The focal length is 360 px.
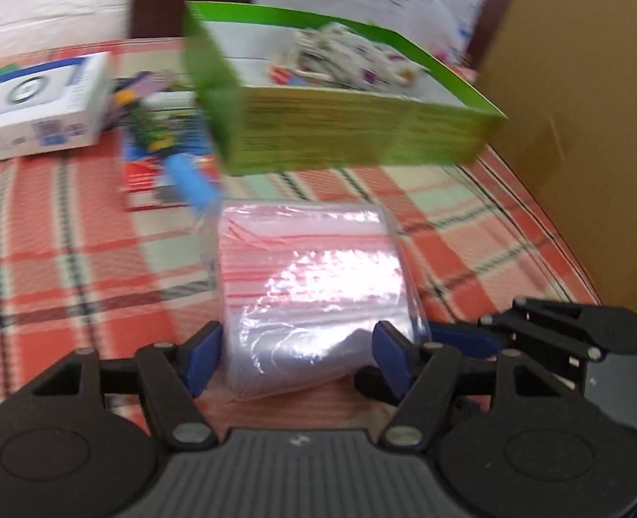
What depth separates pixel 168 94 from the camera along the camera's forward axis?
0.825 ft

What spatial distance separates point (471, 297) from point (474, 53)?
0.69 meters

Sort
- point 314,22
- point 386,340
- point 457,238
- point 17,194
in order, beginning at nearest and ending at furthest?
point 386,340, point 17,194, point 457,238, point 314,22

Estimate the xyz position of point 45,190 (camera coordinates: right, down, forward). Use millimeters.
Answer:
(-172, -42, 177)

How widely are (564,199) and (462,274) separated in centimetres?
19.9

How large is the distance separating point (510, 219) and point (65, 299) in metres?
0.35

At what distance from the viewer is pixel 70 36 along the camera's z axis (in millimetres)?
322

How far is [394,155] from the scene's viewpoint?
289 mm

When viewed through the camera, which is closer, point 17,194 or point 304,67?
point 17,194

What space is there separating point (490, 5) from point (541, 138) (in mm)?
468

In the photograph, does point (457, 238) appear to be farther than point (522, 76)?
No

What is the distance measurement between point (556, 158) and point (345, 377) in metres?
0.34

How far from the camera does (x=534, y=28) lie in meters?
0.30

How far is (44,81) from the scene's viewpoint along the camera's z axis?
0.17m

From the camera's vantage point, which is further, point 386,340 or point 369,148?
point 369,148

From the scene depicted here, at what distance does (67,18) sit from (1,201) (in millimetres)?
333

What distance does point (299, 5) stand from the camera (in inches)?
16.96

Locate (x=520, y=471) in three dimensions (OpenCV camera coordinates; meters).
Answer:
(0.036, 0.037, 0.048)

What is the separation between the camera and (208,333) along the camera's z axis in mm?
123

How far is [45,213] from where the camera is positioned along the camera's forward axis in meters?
0.17

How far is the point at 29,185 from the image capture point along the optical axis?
0.17 m

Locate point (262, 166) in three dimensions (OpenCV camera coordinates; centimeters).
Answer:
(-3.8, -6.3, 23.8)

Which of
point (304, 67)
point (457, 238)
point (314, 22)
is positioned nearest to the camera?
point (457, 238)
